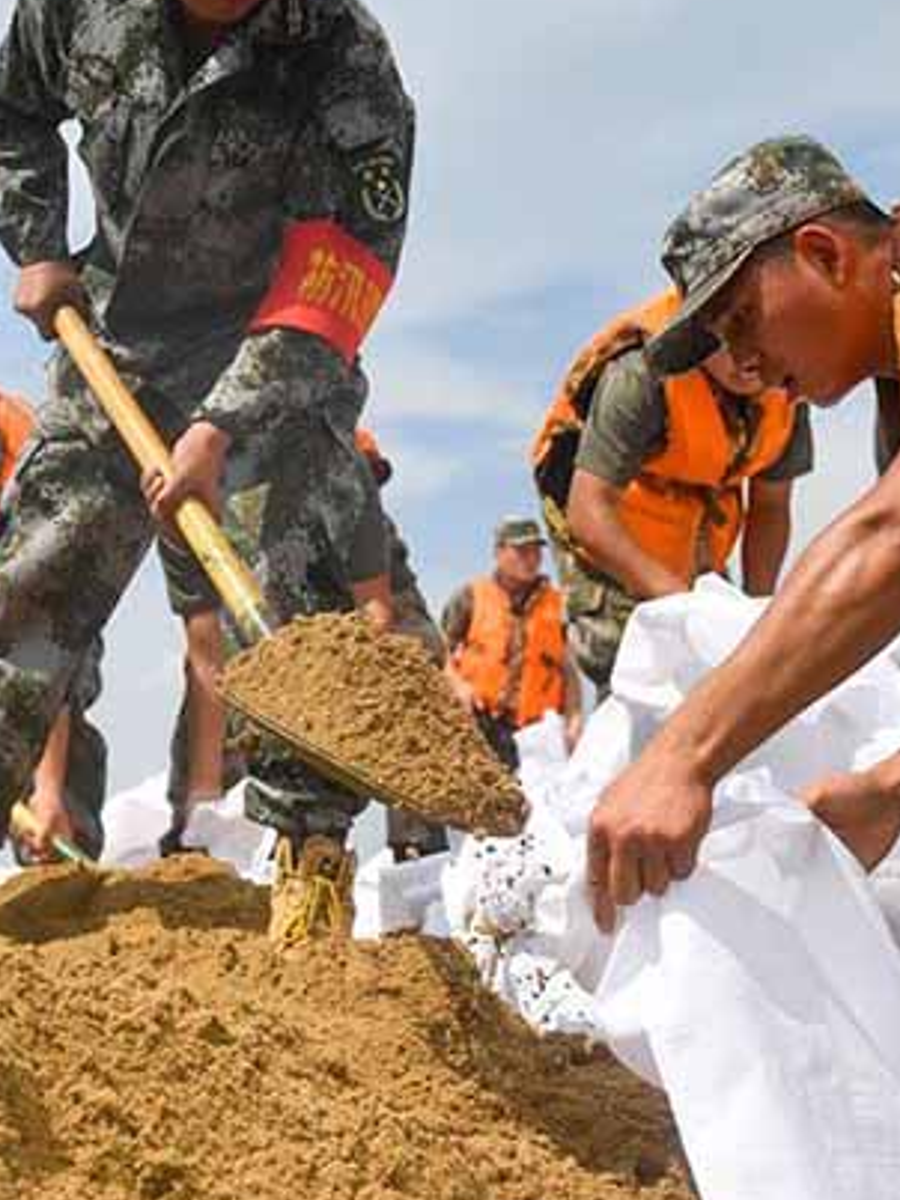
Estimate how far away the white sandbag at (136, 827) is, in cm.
671.1
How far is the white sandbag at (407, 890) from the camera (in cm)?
419.5
